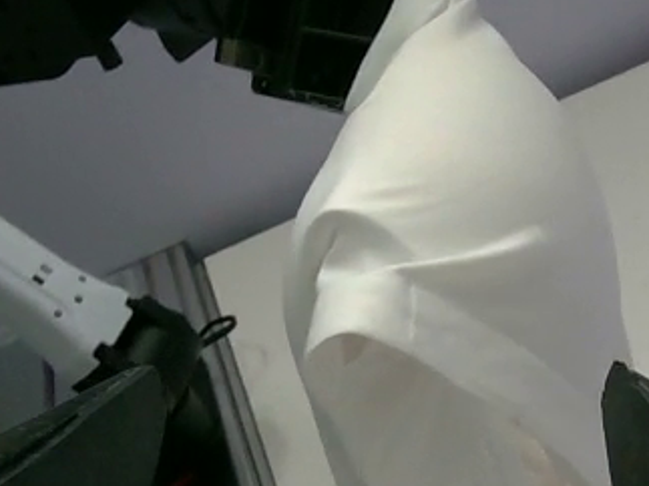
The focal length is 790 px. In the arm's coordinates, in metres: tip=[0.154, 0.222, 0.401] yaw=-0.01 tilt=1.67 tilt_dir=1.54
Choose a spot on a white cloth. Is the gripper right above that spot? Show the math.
White cloth: pixel (457, 328)
Where the gripper would land: below the image
Offset right in the image ≈ 0.009 m
Offset up in the image ≈ 0.041 m
Image right, in the arm's axes = (cos(yaw), sin(yaw)) = (cos(-0.01), sin(-0.01)) = (1.000, -0.010)
Image up, in the arm's axes = (-sin(yaw), cos(yaw)) = (0.010, 1.000)
Move = offset right × image right + offset up × image up = 0.009 × (1.000, -0.010) + 0.041 × (0.010, 1.000) = (0.009, 0.041) m
Goal = tip + move = (0.154, 0.222) + (0.009, 0.041) = (0.163, 0.263) m
Length of the move = √(0.009² + 0.041²) = 0.042 m
Lined up (within 0.02 m)? 0.042 ≥ 0.02, so no
